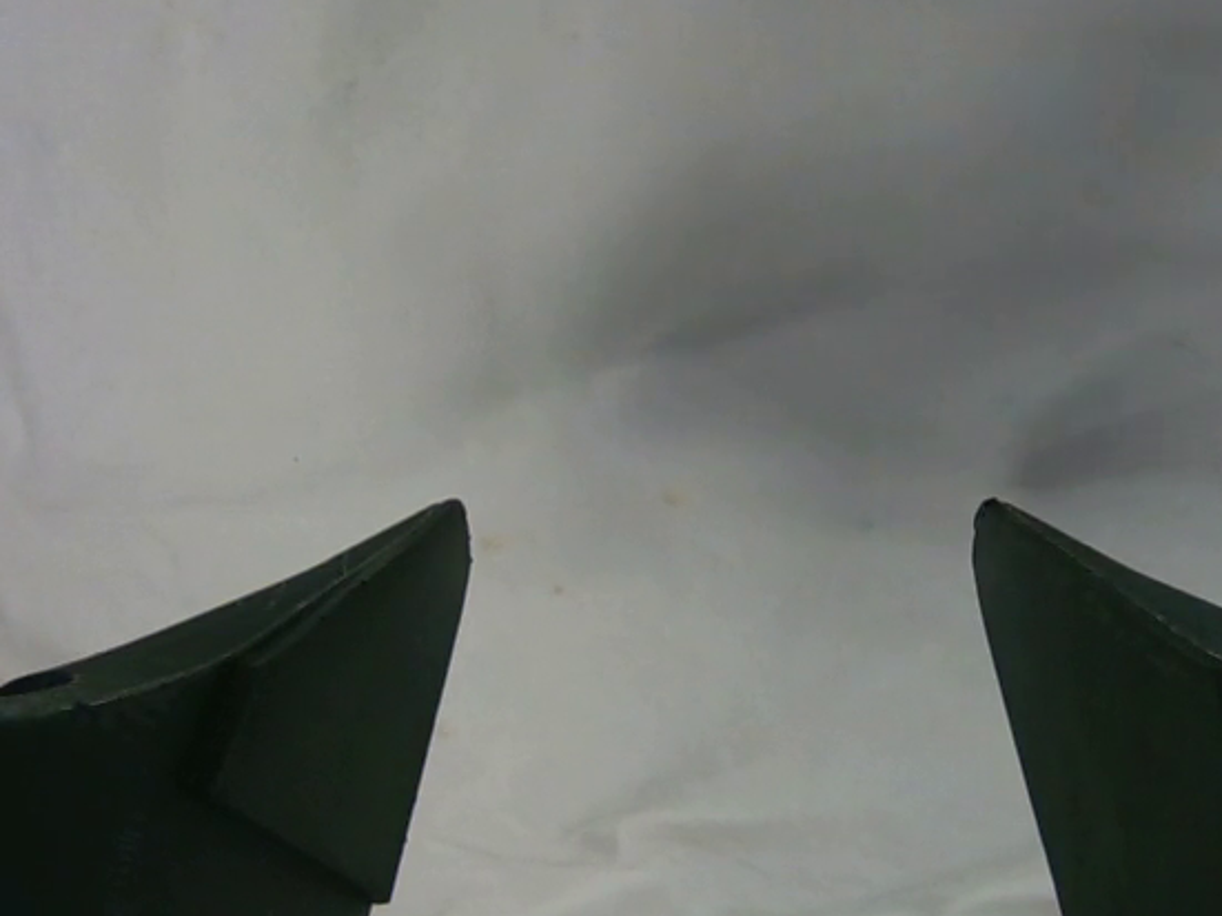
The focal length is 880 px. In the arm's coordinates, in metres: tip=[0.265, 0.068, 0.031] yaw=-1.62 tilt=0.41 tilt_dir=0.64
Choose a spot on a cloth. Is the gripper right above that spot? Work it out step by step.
Cloth: pixel (721, 227)
Where the gripper would land: (754, 444)
Error right in the picture ≈ -0.005 m
Error up in the picture ≈ 0.044 m
Picture right, in the arm's axes = (cos(yaw), sin(yaw)) = (cos(-1.62), sin(-1.62)) = (-0.049, -0.999)
Picture up, in the arm's axes = (-sin(yaw), cos(yaw)) = (0.999, -0.049)
Move = error right × picture right + error up × picture up = -0.005 × (-0.049, -0.999) + 0.044 × (0.999, -0.049) = (0.044, 0.003) m
Target = tip + move = (0.265, 0.068) + (0.044, 0.003) = (0.309, 0.071) m
Distance to move = √(0.044² + 0.003²) = 0.044 m
Lined up (within 0.02 m)? 0.044 ≥ 0.02, so no
